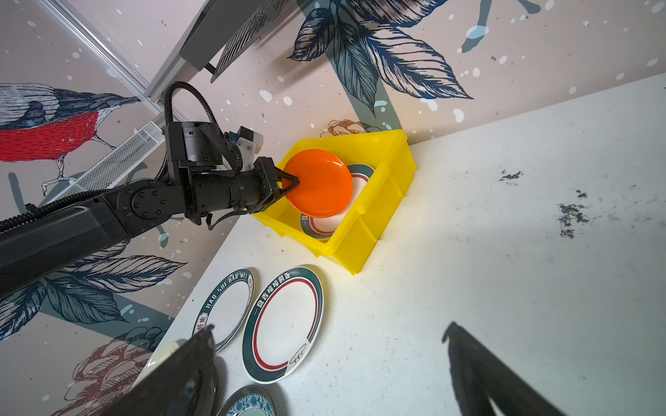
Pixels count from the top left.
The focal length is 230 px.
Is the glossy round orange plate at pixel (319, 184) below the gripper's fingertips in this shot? No.
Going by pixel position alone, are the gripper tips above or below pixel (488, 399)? In the photo, the gripper tips are above pixel (488, 399).
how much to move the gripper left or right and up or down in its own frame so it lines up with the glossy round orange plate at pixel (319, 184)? You'd move 0.8 inches left and 4.1 inches down.
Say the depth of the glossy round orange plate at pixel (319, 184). Roughly 20.1 inches from the viewpoint.
